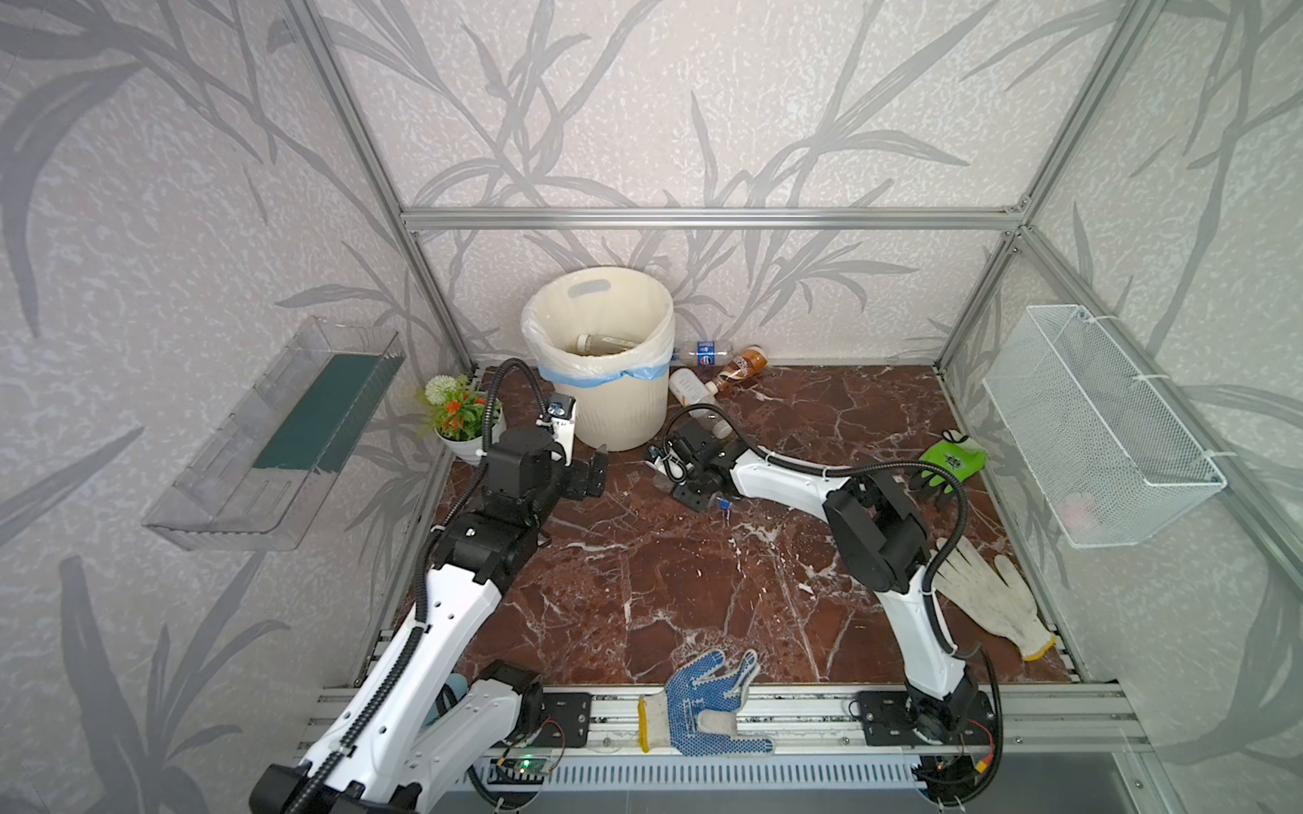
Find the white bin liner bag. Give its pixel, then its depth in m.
(581, 327), 1.071 m
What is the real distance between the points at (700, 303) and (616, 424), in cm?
36.4
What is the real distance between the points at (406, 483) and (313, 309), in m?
0.395
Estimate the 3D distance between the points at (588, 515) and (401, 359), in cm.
43.0
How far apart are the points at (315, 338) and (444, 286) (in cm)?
36.3
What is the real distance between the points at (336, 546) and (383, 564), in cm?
13.2
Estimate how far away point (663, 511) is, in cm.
98.6
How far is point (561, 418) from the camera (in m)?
0.633
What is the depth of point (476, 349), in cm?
124.2
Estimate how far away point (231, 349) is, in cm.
63.3
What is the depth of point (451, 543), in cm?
50.7
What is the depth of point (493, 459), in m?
0.529
